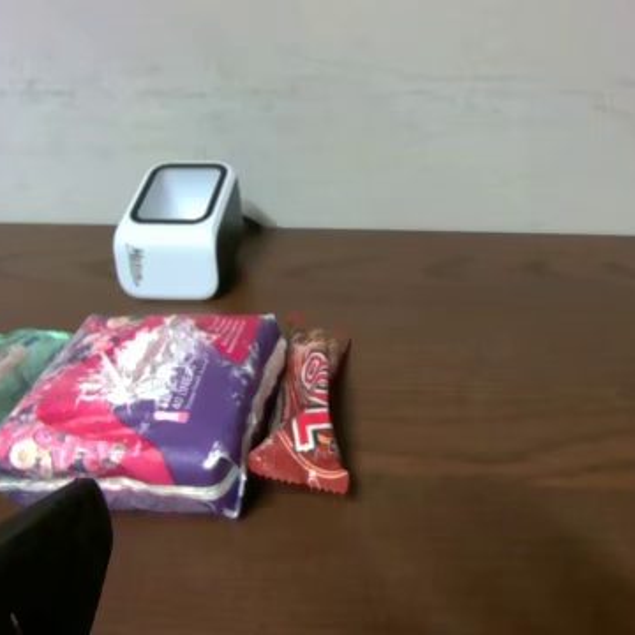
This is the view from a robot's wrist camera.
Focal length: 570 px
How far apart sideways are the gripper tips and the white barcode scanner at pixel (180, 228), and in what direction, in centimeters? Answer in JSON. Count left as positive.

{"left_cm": 16.7}

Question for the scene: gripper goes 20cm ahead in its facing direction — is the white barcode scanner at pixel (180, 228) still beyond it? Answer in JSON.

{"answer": true}

